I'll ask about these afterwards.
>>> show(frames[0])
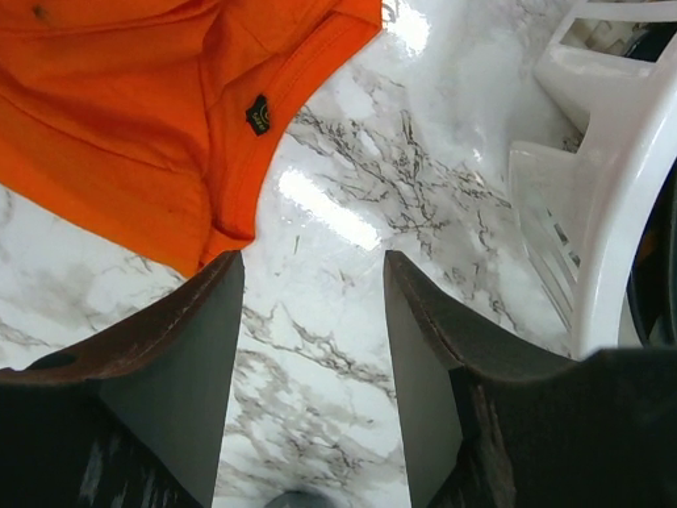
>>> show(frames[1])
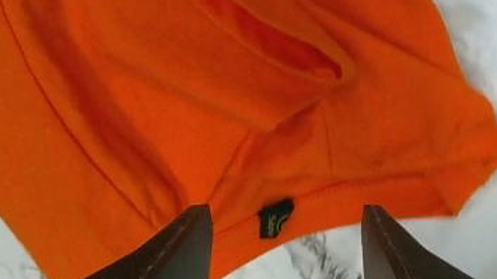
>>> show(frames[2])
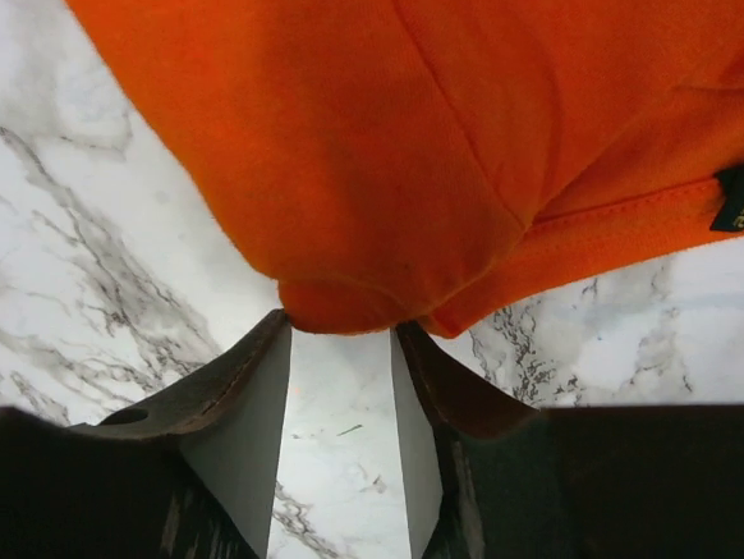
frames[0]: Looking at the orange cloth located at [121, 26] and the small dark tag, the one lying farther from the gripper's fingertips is the orange cloth.
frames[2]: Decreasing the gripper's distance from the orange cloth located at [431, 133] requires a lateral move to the right.
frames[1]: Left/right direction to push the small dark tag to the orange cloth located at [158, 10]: left.
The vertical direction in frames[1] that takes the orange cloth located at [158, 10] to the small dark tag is down.
